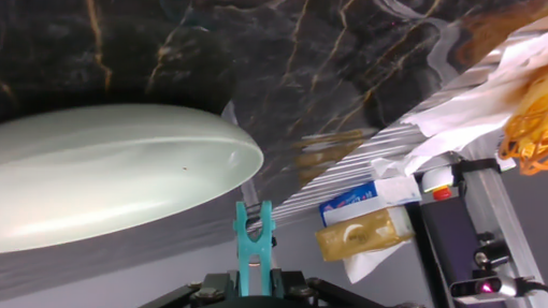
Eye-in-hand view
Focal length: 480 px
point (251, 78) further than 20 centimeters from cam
yes
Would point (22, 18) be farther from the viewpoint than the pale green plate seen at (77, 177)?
no
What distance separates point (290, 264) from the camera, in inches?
40.9 inches
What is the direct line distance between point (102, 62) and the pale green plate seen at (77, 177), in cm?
13.8 centimeters
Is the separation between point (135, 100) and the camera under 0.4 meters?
yes
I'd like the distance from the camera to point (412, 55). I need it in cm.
27.9 centimeters
